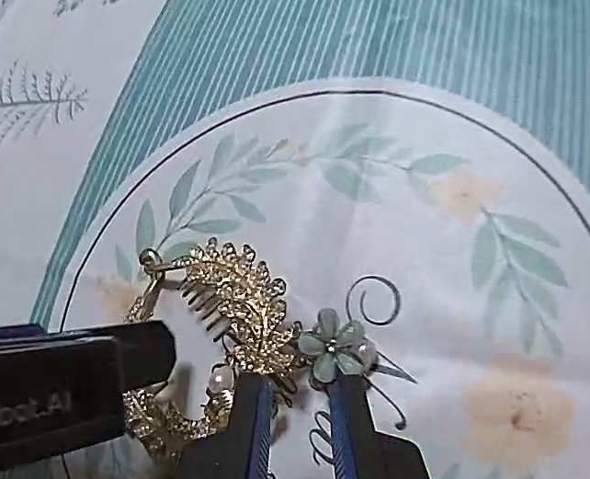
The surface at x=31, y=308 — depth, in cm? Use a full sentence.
Measured from the camera, the surface at x=31, y=308 is 21.1 cm away.
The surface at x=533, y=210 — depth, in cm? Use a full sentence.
Measured from the camera, the surface at x=533, y=210 is 16.5 cm away.
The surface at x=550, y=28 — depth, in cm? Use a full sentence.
Measured from the camera, the surface at x=550, y=28 is 18.7 cm away.
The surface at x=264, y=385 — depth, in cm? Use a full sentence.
Measured from the camera, the surface at x=264, y=385 is 11.7 cm away.
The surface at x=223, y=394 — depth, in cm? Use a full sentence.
Measured from the camera, the surface at x=223, y=394 is 17.1 cm away.
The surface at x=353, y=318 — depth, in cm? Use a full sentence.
Measured from the camera, the surface at x=353, y=318 is 17.0 cm away.
